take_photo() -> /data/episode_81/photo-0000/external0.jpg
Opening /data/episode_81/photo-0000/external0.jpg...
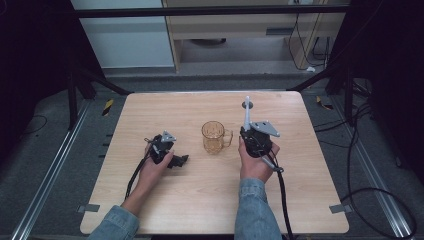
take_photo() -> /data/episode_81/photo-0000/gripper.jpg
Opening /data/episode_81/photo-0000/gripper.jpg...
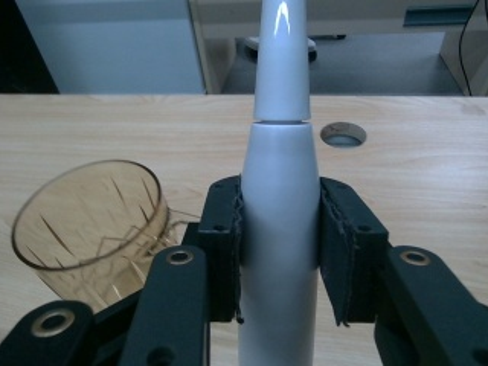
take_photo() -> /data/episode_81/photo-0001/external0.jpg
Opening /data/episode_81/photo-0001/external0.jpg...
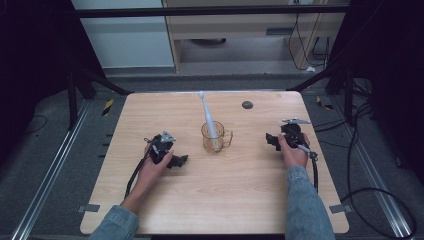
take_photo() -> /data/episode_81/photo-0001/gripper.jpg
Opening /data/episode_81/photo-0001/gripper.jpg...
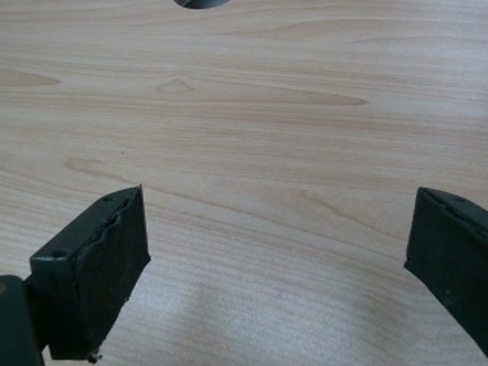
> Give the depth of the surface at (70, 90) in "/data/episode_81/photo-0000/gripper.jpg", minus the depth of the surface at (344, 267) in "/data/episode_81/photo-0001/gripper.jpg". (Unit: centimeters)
144.1
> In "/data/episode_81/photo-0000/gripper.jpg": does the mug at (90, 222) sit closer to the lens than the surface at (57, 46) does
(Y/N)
Y
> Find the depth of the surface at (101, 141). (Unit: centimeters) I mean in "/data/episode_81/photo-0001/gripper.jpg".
17.1
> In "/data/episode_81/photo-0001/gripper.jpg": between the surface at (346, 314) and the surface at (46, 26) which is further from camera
surface at (46, 26)
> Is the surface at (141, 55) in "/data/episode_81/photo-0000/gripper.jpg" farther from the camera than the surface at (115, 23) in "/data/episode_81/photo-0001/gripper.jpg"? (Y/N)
Y
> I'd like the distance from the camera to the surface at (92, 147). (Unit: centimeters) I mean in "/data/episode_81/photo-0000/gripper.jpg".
39.2
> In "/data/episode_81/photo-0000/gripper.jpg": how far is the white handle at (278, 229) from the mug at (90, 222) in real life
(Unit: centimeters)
16.9
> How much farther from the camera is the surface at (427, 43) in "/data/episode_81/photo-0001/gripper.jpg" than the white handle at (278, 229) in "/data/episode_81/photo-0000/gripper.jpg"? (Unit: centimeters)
9.6
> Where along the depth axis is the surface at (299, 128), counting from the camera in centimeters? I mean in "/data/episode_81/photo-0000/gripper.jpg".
8.5
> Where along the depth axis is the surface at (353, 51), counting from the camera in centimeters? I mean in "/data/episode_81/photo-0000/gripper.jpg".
181.4
